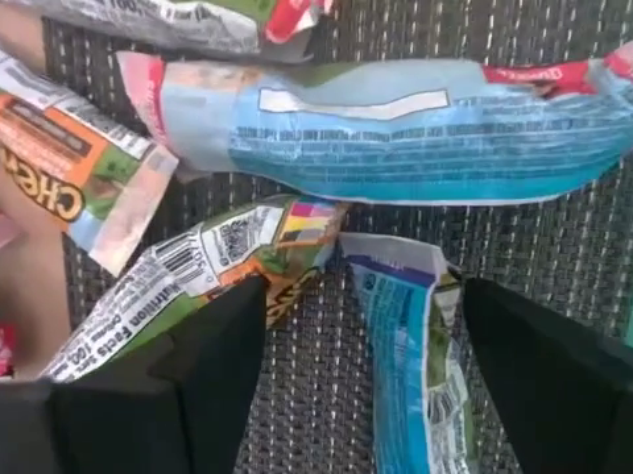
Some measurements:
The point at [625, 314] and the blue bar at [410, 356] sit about 78 mm from each other.
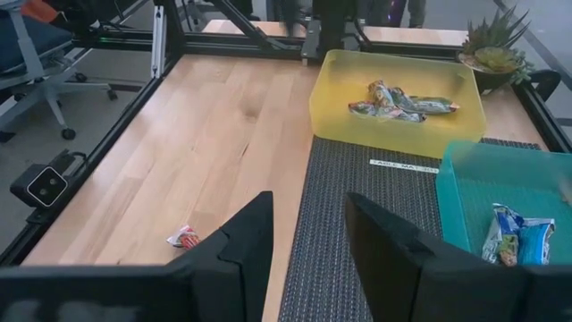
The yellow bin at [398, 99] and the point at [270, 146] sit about 240 mm from each other.
